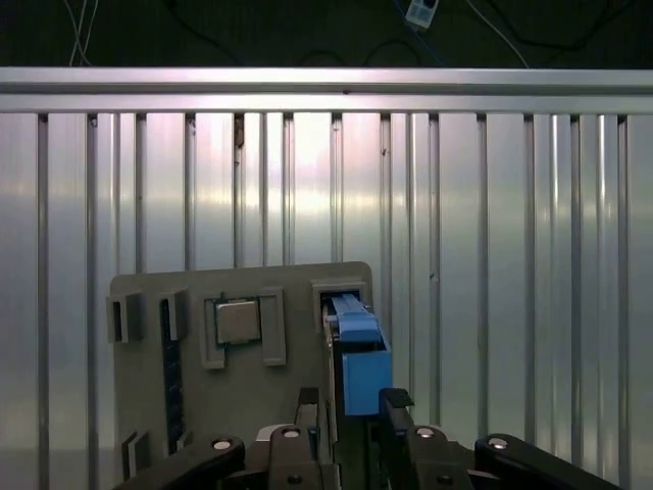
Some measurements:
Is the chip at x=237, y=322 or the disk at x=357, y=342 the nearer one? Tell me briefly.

Depth-wise, of the chip at x=237, y=322 and the disk at x=357, y=342, the nearer is the disk.

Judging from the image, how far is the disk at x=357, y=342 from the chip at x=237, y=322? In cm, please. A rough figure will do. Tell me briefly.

The distance of the disk at x=357, y=342 from the chip at x=237, y=322 is about 16 centimetres.

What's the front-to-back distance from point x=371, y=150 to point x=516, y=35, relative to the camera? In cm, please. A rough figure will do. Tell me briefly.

Compared with point x=371, y=150, point x=516, y=35 is farther from the lens by 84 centimetres.

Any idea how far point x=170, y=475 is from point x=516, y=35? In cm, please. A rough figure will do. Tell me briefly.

The Euclidean distance from point x=170, y=475 to point x=516, y=35 measures 142 centimetres.

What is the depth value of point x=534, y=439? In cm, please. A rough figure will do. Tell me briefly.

The z-distance from the camera to point x=534, y=439 is 33 centimetres.

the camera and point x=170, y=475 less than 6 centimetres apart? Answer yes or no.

No.

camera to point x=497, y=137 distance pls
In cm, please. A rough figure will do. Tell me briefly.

The range from the camera to point x=497, y=137 is 33 centimetres.

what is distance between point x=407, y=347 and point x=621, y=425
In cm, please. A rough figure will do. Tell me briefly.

distance from point x=407, y=347 to point x=621, y=425 is roughly 19 centimetres

